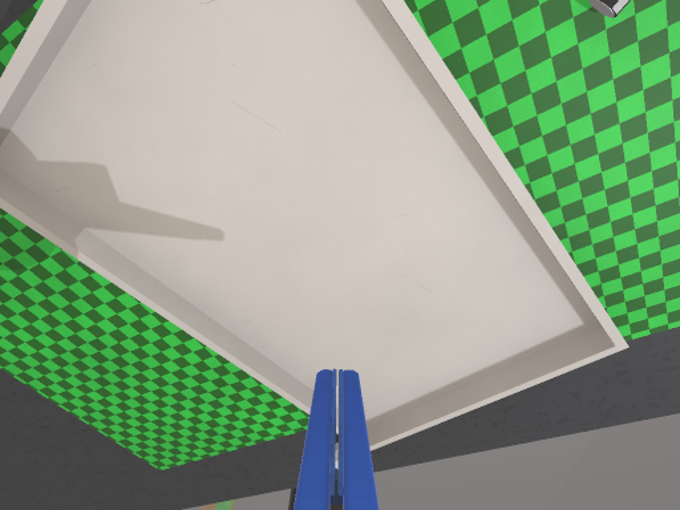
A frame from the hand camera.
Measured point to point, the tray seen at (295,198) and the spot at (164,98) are 6.2 centimetres apart.
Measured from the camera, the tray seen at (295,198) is 16.4 centimetres away.
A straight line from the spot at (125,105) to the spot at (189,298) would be 9.7 centimetres long.
